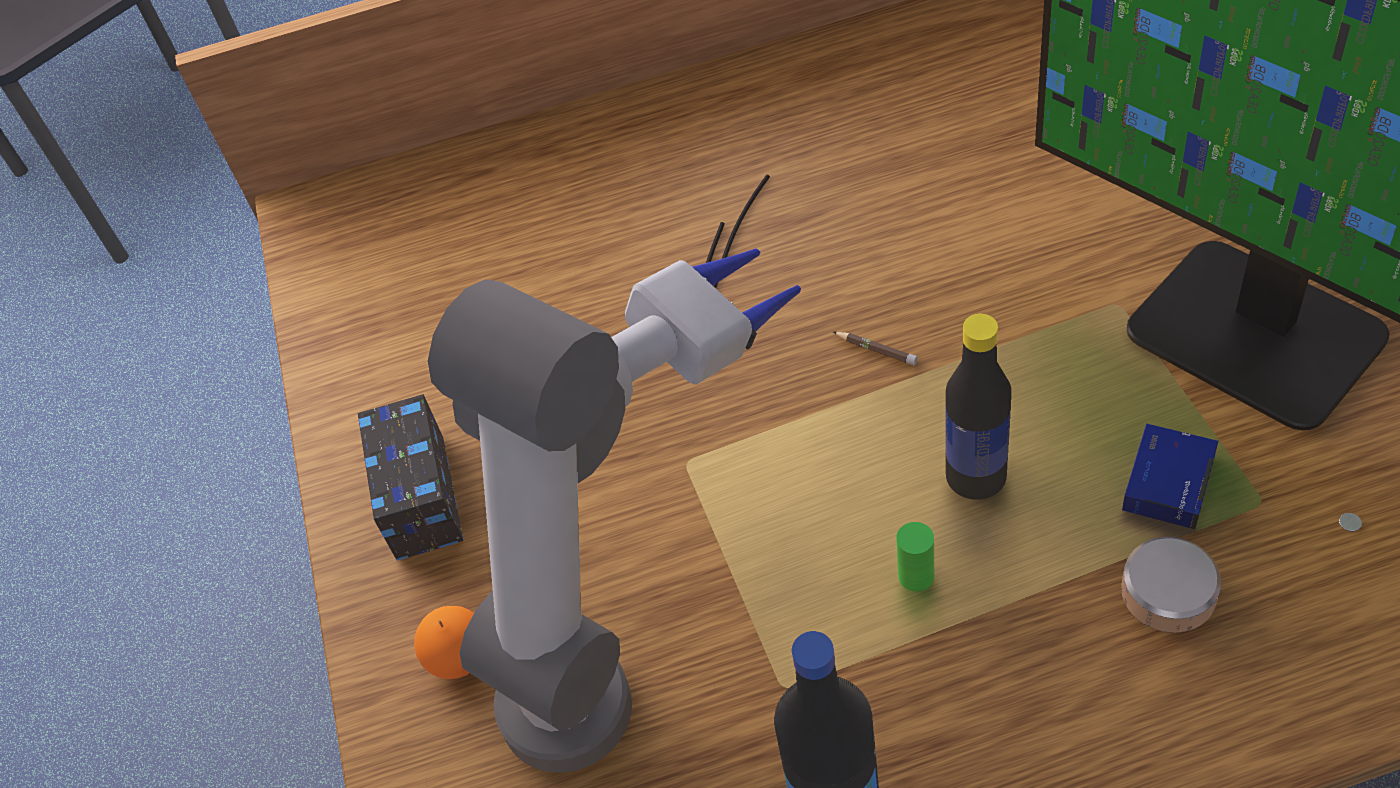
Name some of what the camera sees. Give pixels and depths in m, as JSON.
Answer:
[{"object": "box", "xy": [1170, 476], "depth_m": 1.433}, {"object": "cylinder", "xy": [915, 556], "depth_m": 1.374}]

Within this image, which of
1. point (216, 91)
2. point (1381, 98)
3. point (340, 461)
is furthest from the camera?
point (216, 91)

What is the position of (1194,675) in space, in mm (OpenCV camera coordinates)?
(441, 251, 1338)

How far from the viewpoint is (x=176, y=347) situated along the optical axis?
2.636m

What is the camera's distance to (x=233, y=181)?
288.1 cm

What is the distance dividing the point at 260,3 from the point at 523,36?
1.626 meters

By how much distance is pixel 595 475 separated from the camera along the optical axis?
5.103 feet

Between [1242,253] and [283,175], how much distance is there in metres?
1.138

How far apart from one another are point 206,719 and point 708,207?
3.560 ft

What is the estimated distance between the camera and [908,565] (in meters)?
1.391

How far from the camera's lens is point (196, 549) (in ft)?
7.763

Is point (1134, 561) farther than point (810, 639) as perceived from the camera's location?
Yes

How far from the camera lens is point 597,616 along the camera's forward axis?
57.24 inches

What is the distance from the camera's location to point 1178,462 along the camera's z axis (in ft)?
4.729

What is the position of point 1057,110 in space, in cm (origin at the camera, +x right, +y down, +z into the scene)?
(36.6, -29.0, 153.5)

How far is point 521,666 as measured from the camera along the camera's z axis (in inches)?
49.55

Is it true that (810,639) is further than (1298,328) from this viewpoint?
No

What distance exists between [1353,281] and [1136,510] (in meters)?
0.292
